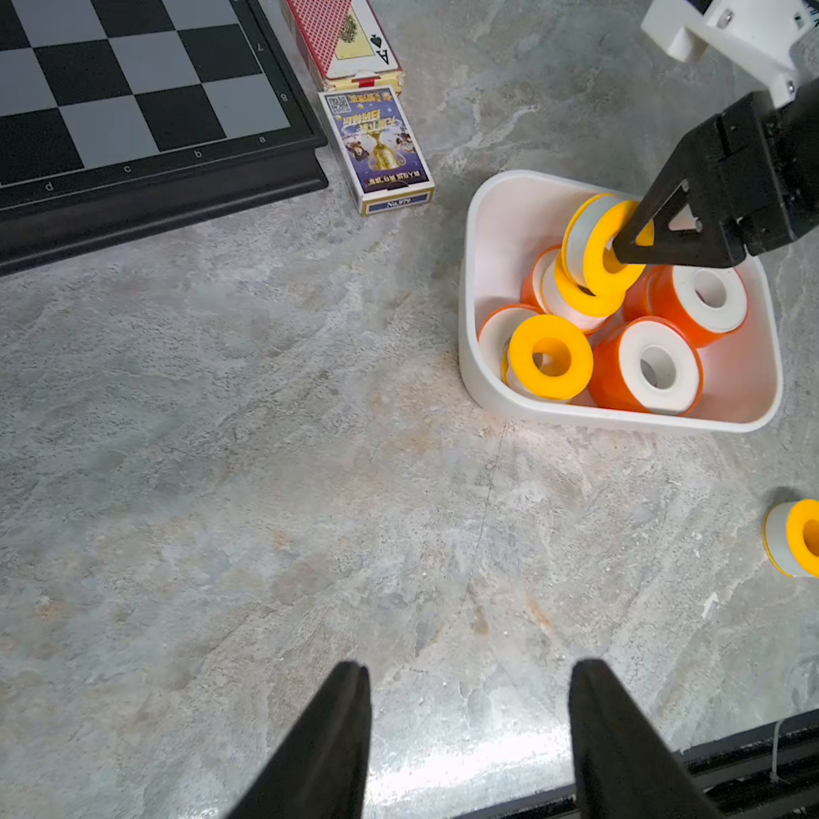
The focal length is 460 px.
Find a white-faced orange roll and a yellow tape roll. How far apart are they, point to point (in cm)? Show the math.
White-faced orange roll: pixel (645, 360), depth ≈ 34.4 cm
Yellow tape roll: pixel (544, 336), depth ≈ 32.0 cm
Difference across the image ≈ 8.0 cm
Depth difference = 34.4 − 32.0 = 2.4 cm
Total distance = √(difference across the image² + depth difference²) = √(8.0² + 2.4²) = 8.4 cm
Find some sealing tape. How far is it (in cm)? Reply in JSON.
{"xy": [800, 530], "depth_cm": 36.5}
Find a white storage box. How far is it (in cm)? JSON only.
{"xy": [527, 203], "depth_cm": 34.3}
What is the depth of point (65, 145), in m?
0.264
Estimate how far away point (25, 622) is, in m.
0.241
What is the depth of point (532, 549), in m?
0.325
